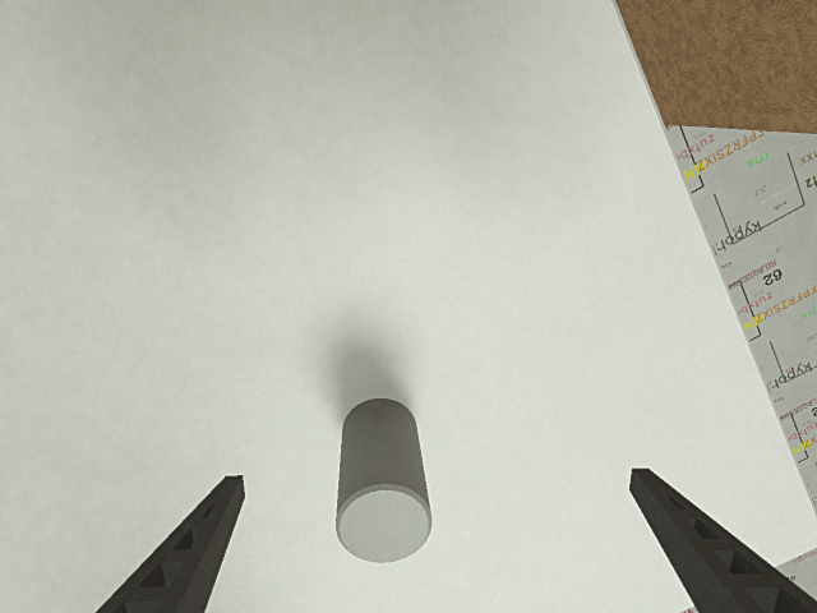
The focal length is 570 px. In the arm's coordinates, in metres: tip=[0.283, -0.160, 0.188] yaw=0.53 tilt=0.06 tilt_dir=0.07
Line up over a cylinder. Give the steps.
Cylinder: pixel (382, 483)
Going straight down, the gripper lands at: (411, 343)
Error right in the picture ≈ -0.014 m
Error up in the picture ≈ -0.023 m
Picture right, in the arm's axes = (cos(yaw), sin(yaw)) = (cos(0.53), sin(0.53)) = (0.863, 0.506)
Picture up, in the arm's axes = (-sin(yaw), cos(yaw)) = (-0.506, 0.863)
Move = error right × picture right + error up × picture up = -0.014 × (0.863, 0.506) + (-0.023) × (-0.506, 0.863) = (0.000, -0.027) m
New position = tip + move = (0.283, -0.160) + (0.000, -0.027) = (0.283, -0.187) m
Length of the move = √(0.000² + (-0.027)²) = 0.027 m
Lined up already (within 0.02 m)? 0.027 ≥ 0.02, so no
